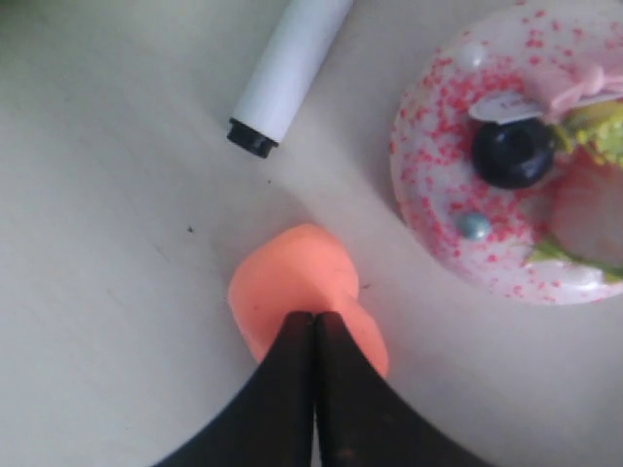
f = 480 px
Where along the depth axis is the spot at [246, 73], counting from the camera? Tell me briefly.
14 cm, roughly.
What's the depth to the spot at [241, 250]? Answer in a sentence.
The depth is 14 cm.
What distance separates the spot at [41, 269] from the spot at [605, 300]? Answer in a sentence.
They're about 16 cm apart.
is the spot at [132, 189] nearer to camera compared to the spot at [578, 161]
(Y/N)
N.
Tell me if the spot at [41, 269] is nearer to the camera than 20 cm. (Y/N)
Y.
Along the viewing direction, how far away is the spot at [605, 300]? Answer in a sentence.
That's 13 cm.
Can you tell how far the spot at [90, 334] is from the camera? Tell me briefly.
15 cm, roughly.
